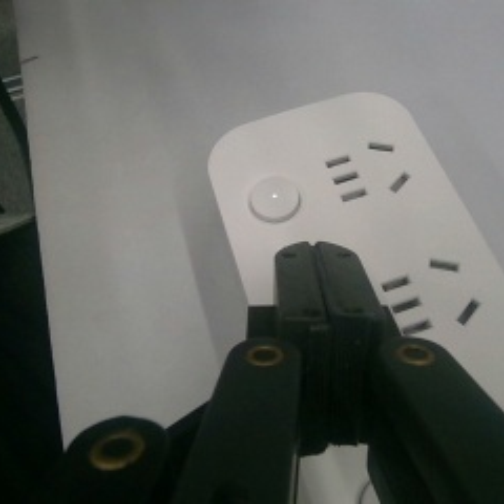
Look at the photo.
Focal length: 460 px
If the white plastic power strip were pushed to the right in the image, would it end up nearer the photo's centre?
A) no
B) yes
A
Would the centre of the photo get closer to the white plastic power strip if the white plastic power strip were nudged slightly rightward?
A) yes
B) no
B
